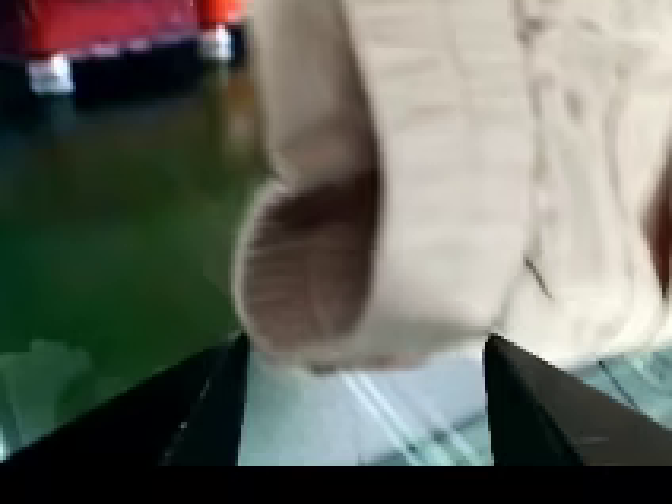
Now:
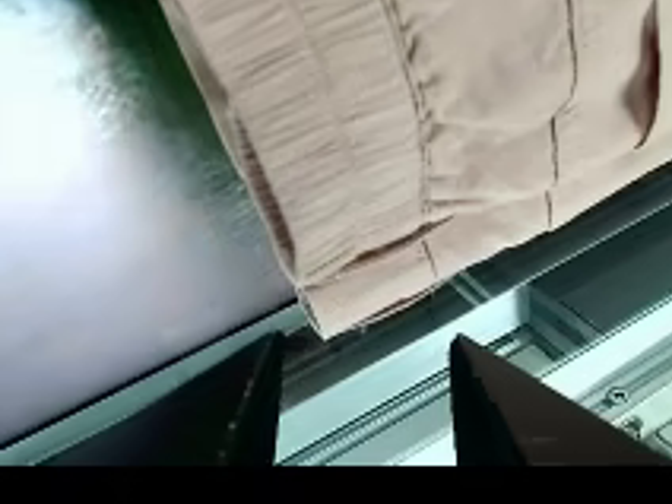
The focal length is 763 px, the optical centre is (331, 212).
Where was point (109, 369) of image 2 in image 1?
out of view
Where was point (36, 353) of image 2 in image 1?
out of view
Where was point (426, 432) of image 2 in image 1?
out of view
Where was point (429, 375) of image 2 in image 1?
out of view
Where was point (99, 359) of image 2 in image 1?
out of view
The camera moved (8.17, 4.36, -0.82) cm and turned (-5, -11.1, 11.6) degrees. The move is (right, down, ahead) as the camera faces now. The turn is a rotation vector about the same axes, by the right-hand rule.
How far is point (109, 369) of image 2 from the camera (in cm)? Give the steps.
Same point in image 1: out of view, so can't triangulate
Depth by eye ≈ 25.3 cm
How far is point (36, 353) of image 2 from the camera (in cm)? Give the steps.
Same point in image 1: out of view, so can't triangulate
Depth by eye ≈ 23.6 cm
